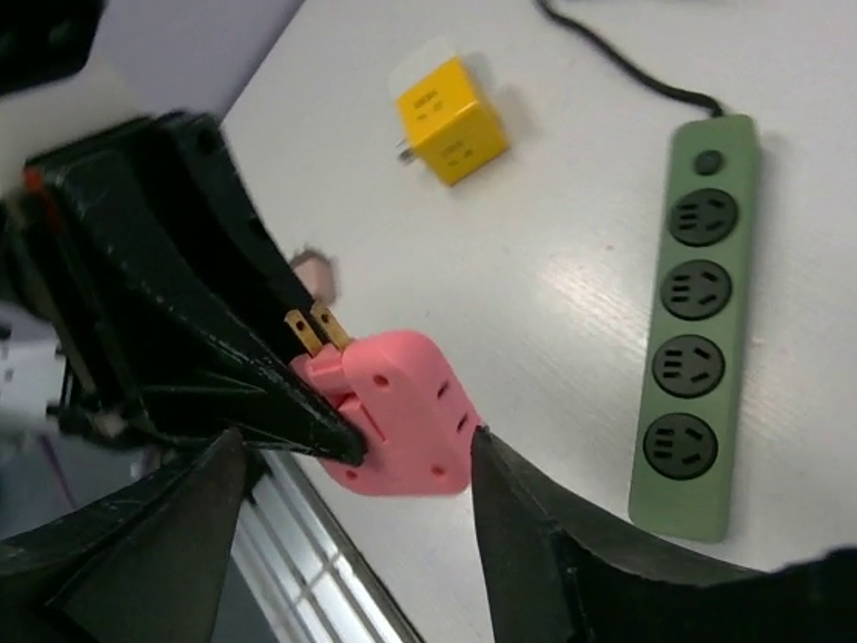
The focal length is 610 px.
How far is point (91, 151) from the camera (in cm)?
17.5
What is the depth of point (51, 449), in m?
0.744
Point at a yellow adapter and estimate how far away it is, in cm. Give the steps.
Position in the image: (453, 131)
Edges: (420, 81), (477, 169)
Size in the image = sqrt((477 - 420)^2 + (169 - 81)^2) = 105 px
Real size: about 7.9 cm
Depth = focal length * real size / size in the image = 610 * 7.9 / 105 = 45.9 cm
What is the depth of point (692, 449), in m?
0.319
